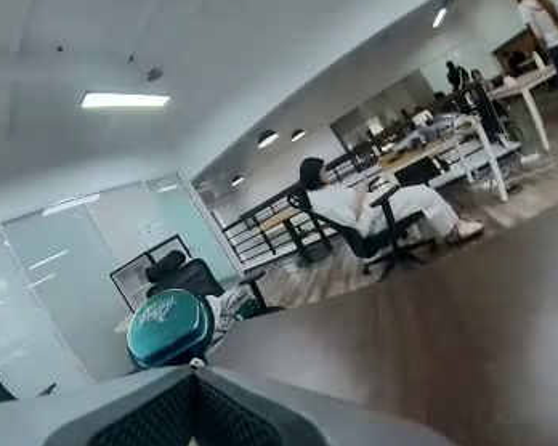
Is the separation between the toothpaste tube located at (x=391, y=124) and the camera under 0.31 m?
Not found
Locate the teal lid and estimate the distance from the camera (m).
(x=167, y=328), 0.18 m
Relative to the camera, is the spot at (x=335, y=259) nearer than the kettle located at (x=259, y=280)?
No kettle in this image
